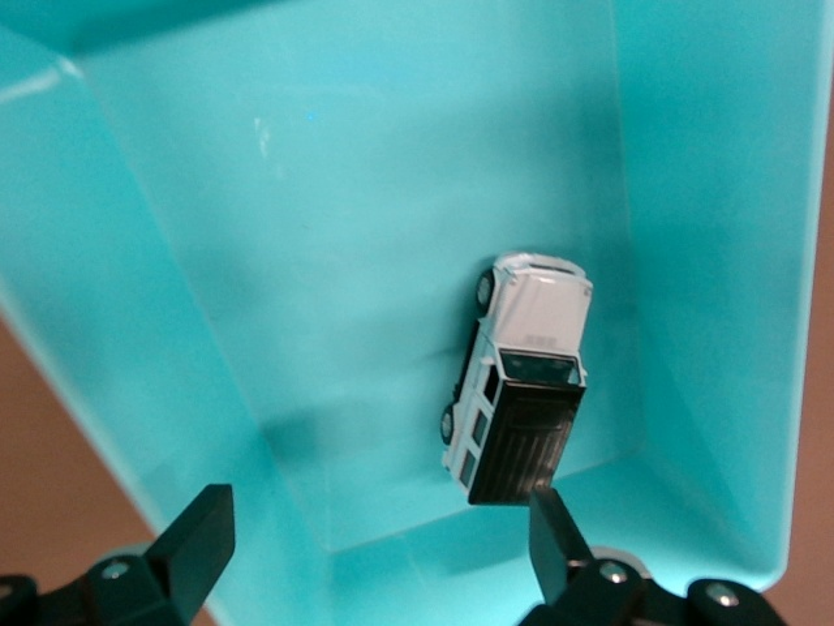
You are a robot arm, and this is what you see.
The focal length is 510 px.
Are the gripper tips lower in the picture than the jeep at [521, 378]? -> Yes.
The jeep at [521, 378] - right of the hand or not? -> Yes.
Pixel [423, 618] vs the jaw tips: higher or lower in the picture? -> Lower.
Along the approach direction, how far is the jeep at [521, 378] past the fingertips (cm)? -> ~7.2 cm.
